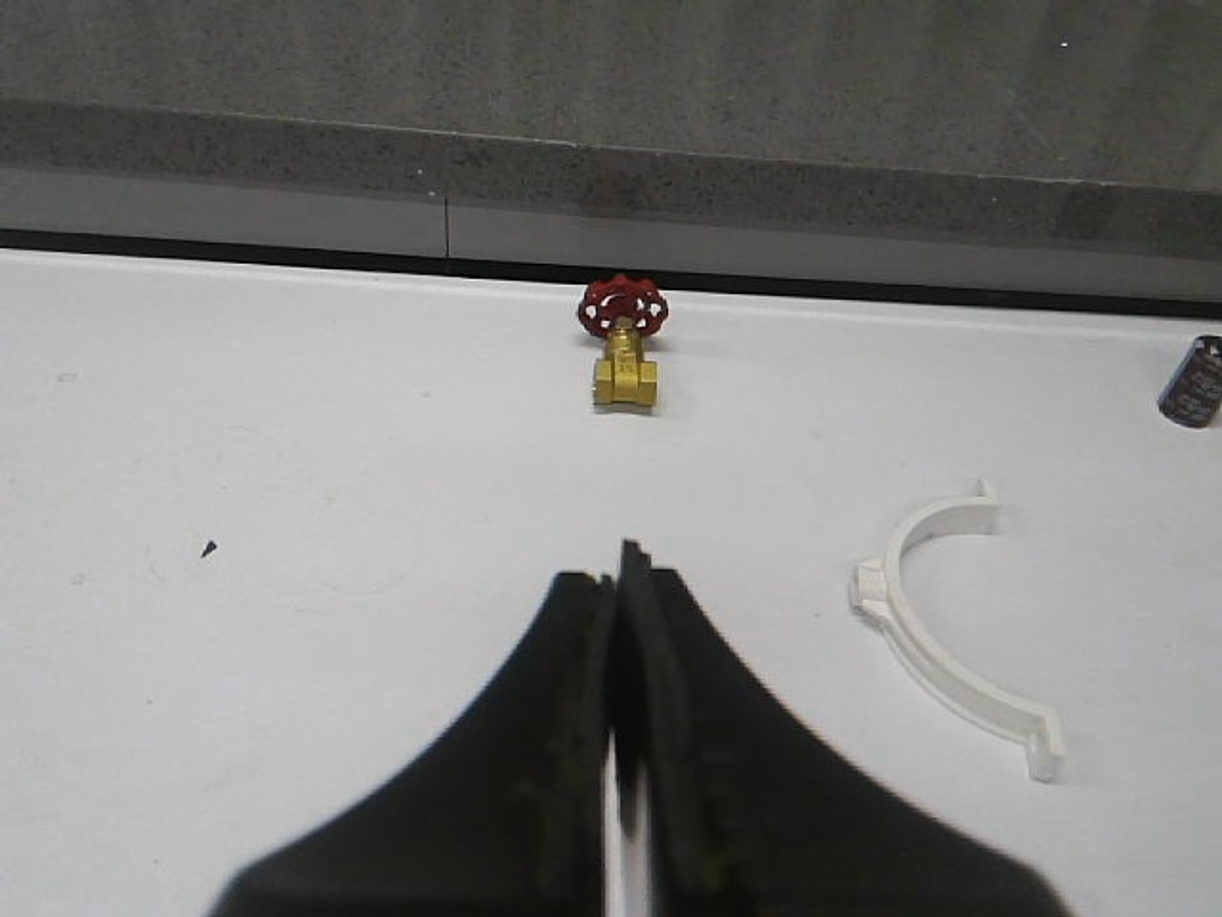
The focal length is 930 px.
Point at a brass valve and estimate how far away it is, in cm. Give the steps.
Pixel: (621, 310)
Opposite edges: (619, 401), (624, 277)
Span in the image = √((624 − 619)² + (401 − 277)²) = 124 px
True span ≈ 7.2 cm
Depth = focal length × true span / span in the image = 930 × 7.2 / 124 = 54.0 cm
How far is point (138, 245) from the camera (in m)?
0.58
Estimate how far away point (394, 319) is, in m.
0.55
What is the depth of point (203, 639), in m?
0.38
